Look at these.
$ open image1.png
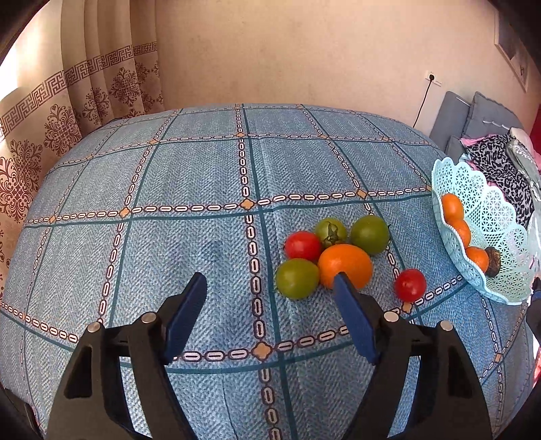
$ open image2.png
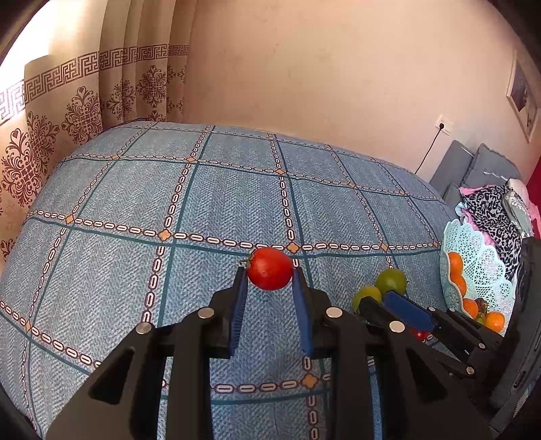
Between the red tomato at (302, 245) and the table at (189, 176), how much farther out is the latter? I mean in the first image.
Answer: 63 millimetres
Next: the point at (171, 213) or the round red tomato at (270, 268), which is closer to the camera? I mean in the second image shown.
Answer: The round red tomato at (270, 268)
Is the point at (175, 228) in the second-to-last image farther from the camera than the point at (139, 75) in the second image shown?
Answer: No
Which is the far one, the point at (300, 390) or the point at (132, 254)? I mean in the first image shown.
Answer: The point at (132, 254)
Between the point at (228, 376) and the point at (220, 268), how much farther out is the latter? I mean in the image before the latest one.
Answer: 49 millimetres
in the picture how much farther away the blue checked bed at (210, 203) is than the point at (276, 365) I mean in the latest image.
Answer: 91 millimetres
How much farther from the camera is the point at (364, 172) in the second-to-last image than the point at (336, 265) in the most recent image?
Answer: 33 millimetres
